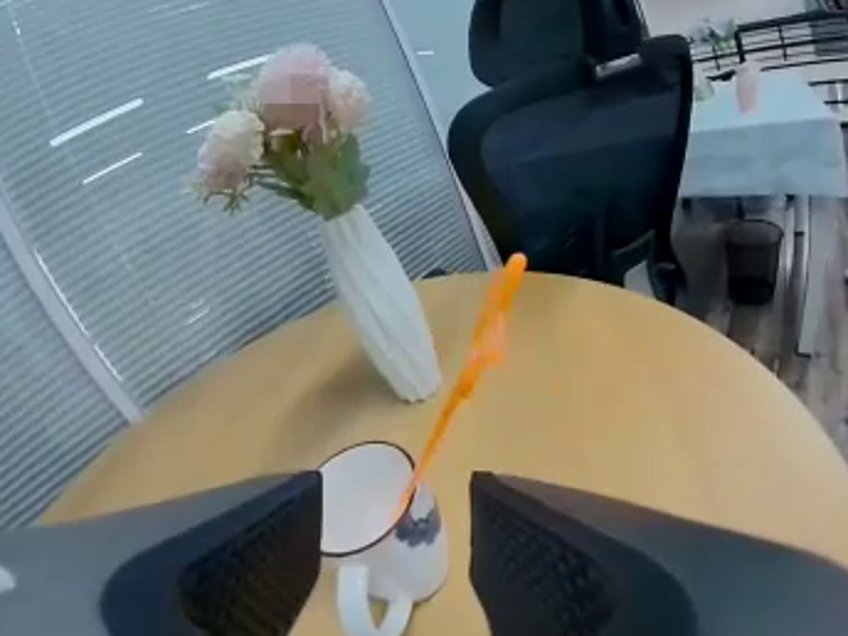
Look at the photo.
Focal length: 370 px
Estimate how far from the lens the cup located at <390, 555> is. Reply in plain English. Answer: I'd estimate 182 mm.
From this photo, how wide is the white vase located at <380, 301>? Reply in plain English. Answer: The white vase located at <380, 301>: about 64 mm.
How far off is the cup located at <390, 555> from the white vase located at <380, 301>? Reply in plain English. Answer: Roughly 206 mm.
